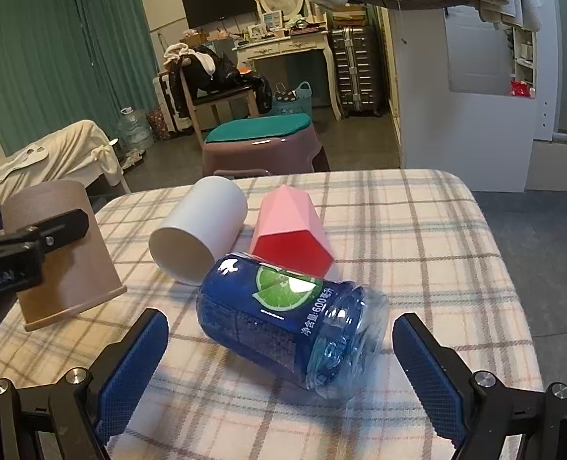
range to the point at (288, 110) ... 185.0cm
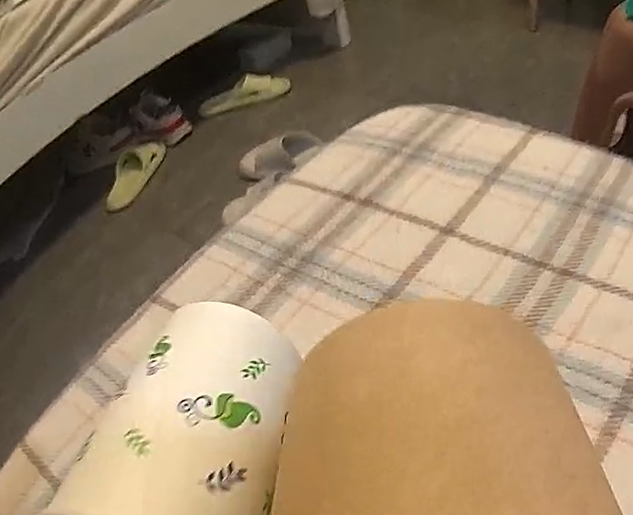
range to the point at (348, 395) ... 11.0cm
